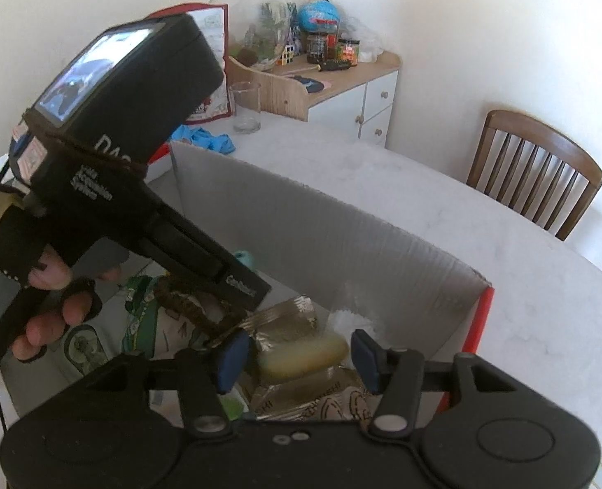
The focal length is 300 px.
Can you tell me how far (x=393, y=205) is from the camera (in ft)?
1.20

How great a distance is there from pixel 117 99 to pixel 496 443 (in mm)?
129

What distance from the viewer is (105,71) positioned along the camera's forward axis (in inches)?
2.77

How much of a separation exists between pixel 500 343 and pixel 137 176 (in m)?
0.31

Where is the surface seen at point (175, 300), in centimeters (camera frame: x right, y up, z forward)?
(-9.0, -3.9, 20.4)

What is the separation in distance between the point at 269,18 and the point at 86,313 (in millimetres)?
830

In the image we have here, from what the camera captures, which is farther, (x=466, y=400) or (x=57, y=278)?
(x=57, y=278)

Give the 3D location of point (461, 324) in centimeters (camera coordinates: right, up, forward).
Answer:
(10.2, -4.9, 17.1)

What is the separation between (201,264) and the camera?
11.6 cm

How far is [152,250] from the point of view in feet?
0.34

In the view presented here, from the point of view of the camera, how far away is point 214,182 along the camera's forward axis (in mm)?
247

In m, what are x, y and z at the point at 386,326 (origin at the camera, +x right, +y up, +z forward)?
(0.066, -0.062, 0.225)

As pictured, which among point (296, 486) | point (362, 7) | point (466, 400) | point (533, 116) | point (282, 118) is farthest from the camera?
point (362, 7)

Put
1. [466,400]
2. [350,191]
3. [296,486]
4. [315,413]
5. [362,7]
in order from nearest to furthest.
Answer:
[296,486] → [466,400] → [315,413] → [350,191] → [362,7]

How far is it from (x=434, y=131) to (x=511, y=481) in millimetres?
1137

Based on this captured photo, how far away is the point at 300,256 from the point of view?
0.24m

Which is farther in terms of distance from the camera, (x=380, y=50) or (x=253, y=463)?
(x=380, y=50)

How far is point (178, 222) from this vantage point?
0.11m

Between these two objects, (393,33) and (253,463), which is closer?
(253,463)

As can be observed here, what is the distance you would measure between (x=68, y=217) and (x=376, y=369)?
0.12 m

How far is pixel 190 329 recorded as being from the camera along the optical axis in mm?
202

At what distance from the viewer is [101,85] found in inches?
2.68

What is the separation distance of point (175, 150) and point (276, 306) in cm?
16.5
